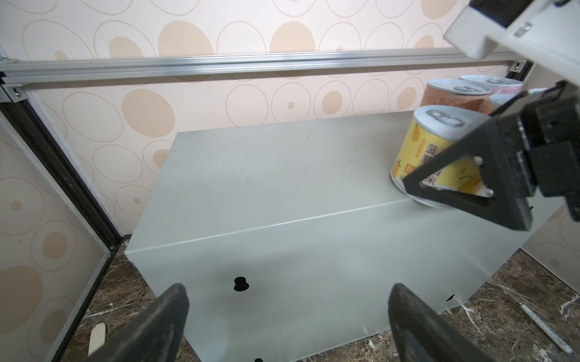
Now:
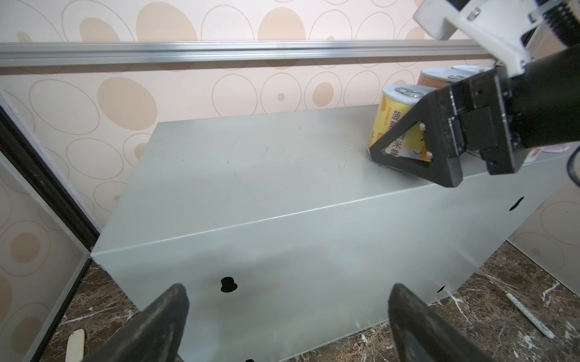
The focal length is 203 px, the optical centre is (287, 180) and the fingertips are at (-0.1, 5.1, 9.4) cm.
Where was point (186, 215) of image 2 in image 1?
[205, 219]
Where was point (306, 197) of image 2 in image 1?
[315, 204]
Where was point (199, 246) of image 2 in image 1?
[215, 246]
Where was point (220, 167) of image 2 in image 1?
[234, 175]
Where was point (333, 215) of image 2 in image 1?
[341, 221]
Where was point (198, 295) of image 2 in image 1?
[210, 292]
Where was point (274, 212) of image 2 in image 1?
[285, 217]
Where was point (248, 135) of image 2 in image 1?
[260, 145]
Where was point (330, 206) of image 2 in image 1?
[338, 213]
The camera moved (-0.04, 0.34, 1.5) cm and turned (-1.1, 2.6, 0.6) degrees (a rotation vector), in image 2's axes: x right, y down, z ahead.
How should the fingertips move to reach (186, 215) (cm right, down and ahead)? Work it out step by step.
Same point in image 1: (205, 219)
Lens distortion: small
Corrected for the turn = (205, 219) rotated by (1.1, -2.6, -0.6) degrees = (195, 217)
Disparity in x = 195 - 186 = 9 px, too small to triangulate
Depth ≈ 15.3 cm
Right of the camera = (x - centre x) * depth / focal length = (186 - 287) * 15.3 / 203 = -7.6 cm
Down from the camera = (y - centre y) * depth / focal length = (215 - 180) * 15.3 / 203 = 2.6 cm
Offset = (right, down, depth) - fingertips = (-7.6, 2.6, 15.3) - (-0.1, 5.1, 9.4) = (-7.5, -2.5, 5.9) cm
Would closing now pinch that exact spot? no
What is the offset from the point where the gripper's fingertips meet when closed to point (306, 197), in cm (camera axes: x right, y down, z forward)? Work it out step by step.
Same point in image 1: (315, 204)
Lens distortion: small
Corrected for the turn = (315, 204) rotated by (1.1, -2.6, -0.6) degrees = (306, 200)
Disparity in y = 200 - 197 = 3 px, too small to triangulate
Depth ≈ 17.2 cm
Right of the camera = (x - centre x) * depth / focal length = (306 - 287) * 17.2 / 203 = 1.6 cm
Down from the camera = (y - centre y) * depth / focal length = (197 - 180) * 17.2 / 203 = 1.4 cm
Offset = (right, down, depth) - fingertips = (1.6, 1.4, 17.2) - (-0.1, 5.1, 9.4) = (1.7, -3.7, 7.8) cm
Would closing now pinch that exact spot? no
